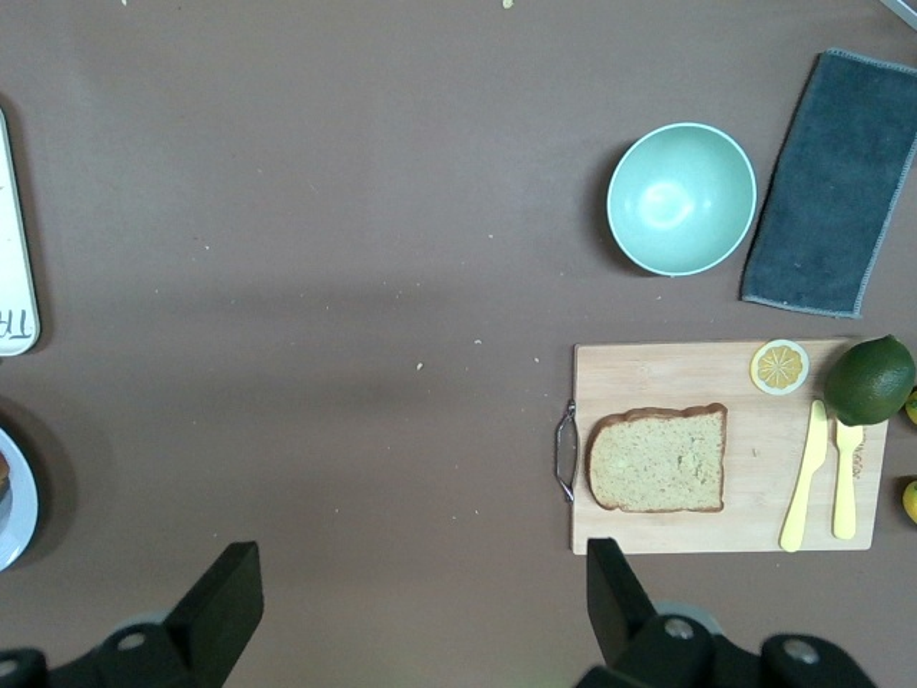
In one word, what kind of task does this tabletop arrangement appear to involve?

Cooking

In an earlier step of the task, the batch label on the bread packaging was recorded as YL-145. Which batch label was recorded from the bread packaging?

The recorded batch label was YL-145.

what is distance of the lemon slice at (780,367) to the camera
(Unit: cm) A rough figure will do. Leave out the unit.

56

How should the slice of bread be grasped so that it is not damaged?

Gently, with light pressure.

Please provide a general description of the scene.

A grey-brown tabletop holds a wooden board carrying a slice of bread, a citrus slice, pale yellow cutlery and a dark green fruit resembling an avocado. A mint-coloured bowl and a dark blue cloth lie above the board, while parts of a white object and a pale plate are visible at the left edge. Two black gripper parts extend into view from the bottom.

